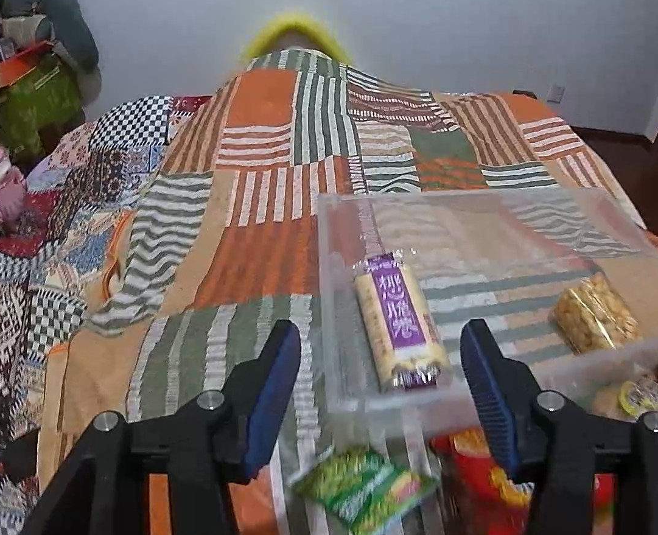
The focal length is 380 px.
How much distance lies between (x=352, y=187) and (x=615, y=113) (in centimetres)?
205.1

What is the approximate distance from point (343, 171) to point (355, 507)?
0.42 metres

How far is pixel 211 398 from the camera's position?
8.1cm

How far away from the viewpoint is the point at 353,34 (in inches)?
49.93

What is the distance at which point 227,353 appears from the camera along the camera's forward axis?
0.878 feet

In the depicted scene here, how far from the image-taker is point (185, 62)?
1.28 m

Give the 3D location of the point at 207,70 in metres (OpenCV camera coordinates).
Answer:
(-0.523, -0.781, 1.326)

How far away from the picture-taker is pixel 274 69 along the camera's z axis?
0.67m

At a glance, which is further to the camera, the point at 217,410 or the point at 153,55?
the point at 153,55

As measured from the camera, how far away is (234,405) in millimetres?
81

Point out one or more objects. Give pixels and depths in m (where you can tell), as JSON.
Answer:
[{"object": "purple-labelled cracker pack", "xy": [400, 321], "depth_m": 0.244}, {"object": "green packet", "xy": [364, 484], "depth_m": 0.188}, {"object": "patchwork blanket", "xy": [260, 254], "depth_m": 0.406}, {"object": "clear plastic bin", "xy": [445, 199]}, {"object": "pink toy", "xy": [4, 186]}, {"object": "red bag", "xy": [478, 473], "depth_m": 0.148}]

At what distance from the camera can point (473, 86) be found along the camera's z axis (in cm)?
146.1

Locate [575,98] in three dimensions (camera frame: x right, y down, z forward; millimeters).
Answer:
(1263, -867, 1488)

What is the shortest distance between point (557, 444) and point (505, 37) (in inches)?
68.18

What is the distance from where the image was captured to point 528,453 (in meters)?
0.06

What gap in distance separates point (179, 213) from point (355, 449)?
0.40 meters

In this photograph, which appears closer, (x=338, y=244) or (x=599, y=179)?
(x=338, y=244)

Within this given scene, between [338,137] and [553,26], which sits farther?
[553,26]
